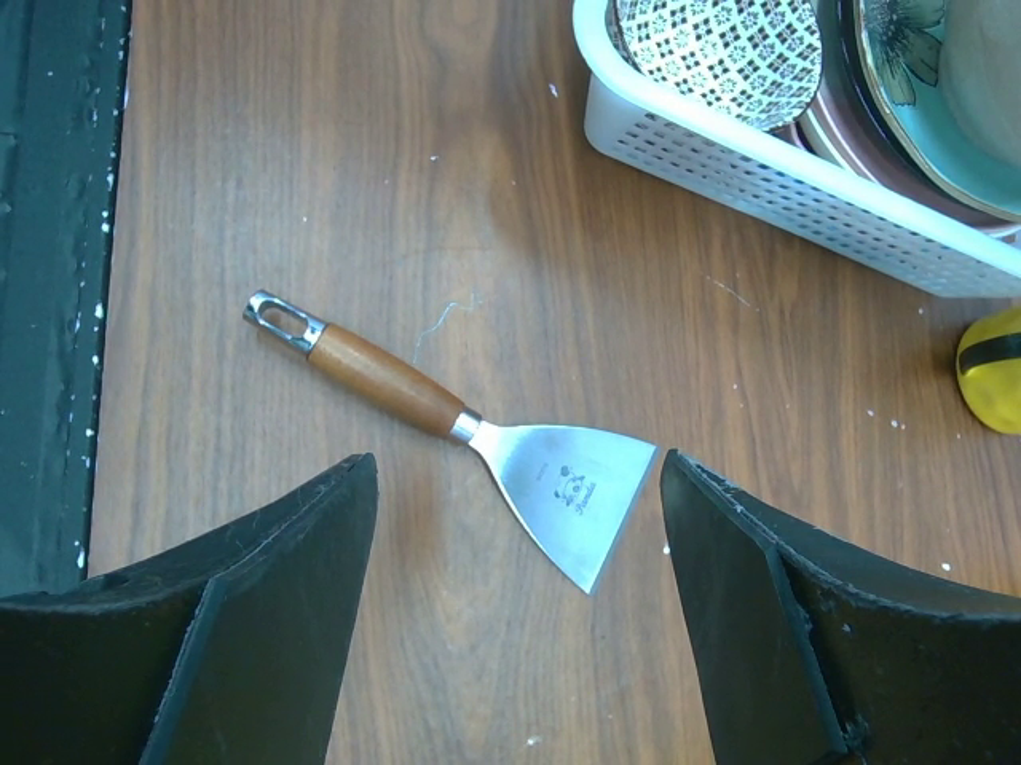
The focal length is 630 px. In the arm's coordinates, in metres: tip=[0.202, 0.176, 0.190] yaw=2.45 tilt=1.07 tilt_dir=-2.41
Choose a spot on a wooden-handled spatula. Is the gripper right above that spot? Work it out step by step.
Wooden-handled spatula: pixel (463, 423)
Going straight down, the gripper lands at: (430, 486)
Offset right in the image ≈ 0.014 m
Offset up in the image ≈ 0.031 m
Image right, in the arm's axes = (cos(yaw), sin(yaw)) = (cos(2.45), sin(2.45)) = (-0.770, 0.638)
Image up, in the arm's axes = (-sin(yaw), cos(yaw)) = (-0.638, -0.770)
Move = offset right × image right + offset up × image up = 0.014 × (-0.770, 0.638) + 0.031 × (-0.638, -0.770) = (-0.031, -0.015) m
New position = tip + move = (0.202, 0.176) + (-0.031, -0.015) = (0.171, 0.161) m
Distance to move = √((-0.031)² + (-0.015)²) = 0.034 m
Lined up (within 0.02 m)? 0.034 ≥ 0.02, so no
